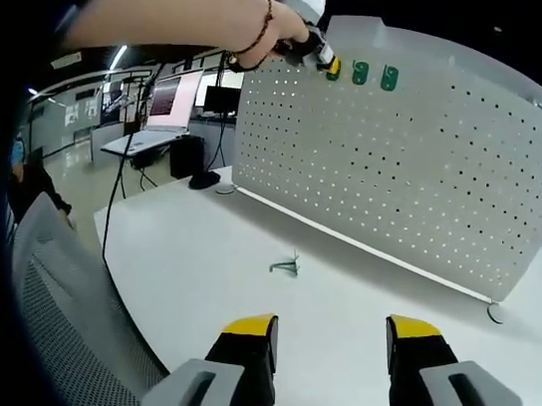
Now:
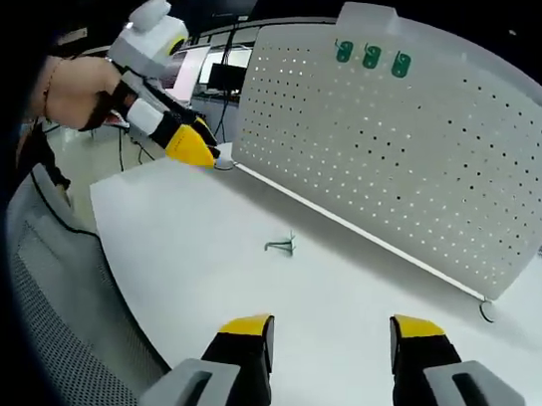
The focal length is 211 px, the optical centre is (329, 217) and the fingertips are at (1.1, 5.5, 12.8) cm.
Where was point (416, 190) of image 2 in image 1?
[415, 201]
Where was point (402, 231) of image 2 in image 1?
[403, 243]
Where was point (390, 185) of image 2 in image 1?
[388, 199]
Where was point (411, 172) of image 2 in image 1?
[409, 184]
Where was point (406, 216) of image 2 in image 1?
[406, 228]
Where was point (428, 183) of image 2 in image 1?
[426, 193]
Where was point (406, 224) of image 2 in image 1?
[408, 235]
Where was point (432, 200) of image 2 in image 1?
[431, 209]
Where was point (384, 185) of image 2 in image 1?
[382, 199]
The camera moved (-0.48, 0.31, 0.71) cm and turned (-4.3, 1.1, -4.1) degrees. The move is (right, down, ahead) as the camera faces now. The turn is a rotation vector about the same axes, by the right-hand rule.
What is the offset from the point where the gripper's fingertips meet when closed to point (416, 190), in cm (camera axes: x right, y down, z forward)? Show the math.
In image 1: (415, 201)
Lens distortion: small
Without the rotation = (415, 201) rotated by (4.3, -1.1, 4.1) degrees = (412, 191)
Disparity in x = 412 - 416 = -4 px, too small to triangulate
Depth ≈ 32.6 cm
Right of the camera ≈ 14.6 cm
Down from the camera ≈ -4.5 cm
Offset = (right, down, depth) - fingertips = (14.6, -4.5, 32.6) - (1.1, 5.5, 12.8) = (13.5, -10.0, 19.8) cm
Is that point where the fingertips would close? no
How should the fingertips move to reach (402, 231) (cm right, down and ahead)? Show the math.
In image 1: (403, 243)
Lens distortion: small
Without the rotation = (403, 243) rotated by (4.3, -1.1, 4.1) degrees = (397, 232)
Disparity in x = 397 - 402 = -5 px, too small to triangulate
Depth ≈ 36.4 cm
Right of the camera ≈ 13.2 cm
Down from the camera ≈ 2.4 cm
Offset = (right, down, depth) - fingertips = (13.2, 2.4, 36.4) - (1.1, 5.5, 12.8) = (12.1, -3.1, 23.6) cm
Is that point where the fingertips would close? no
